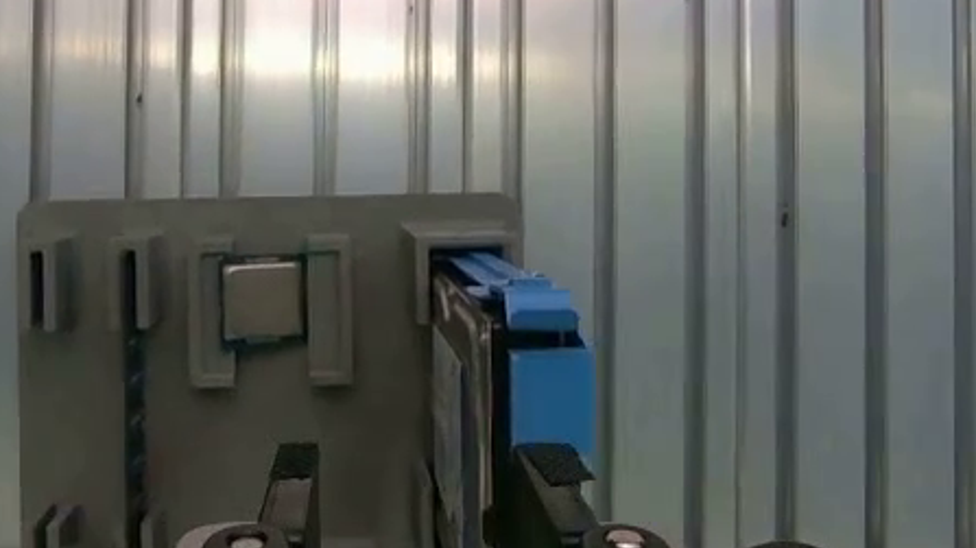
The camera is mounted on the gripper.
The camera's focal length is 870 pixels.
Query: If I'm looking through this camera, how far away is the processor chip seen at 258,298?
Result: 34.8 cm
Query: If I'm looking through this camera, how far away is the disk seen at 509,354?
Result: 20.8 cm
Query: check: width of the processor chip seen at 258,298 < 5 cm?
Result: yes
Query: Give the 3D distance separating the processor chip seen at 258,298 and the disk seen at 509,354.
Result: 16.0 cm
